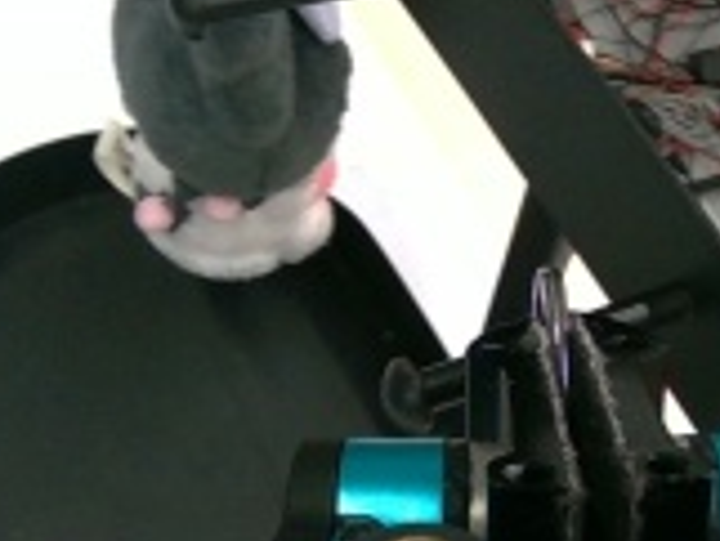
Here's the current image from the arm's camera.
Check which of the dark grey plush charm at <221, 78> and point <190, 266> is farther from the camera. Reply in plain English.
Looking at the dark grey plush charm at <221, 78> and point <190, 266>, the one further back is point <190, 266>.
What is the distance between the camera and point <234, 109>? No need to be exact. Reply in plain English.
The estimated depth of point <234, 109> from the camera is 20 cm.
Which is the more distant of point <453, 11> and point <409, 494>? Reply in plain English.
Seen from the camera, of point <453, 11> and point <409, 494> the further one is point <453, 11>.
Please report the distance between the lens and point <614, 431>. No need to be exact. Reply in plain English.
The depth of point <614, 431> is 8 cm.
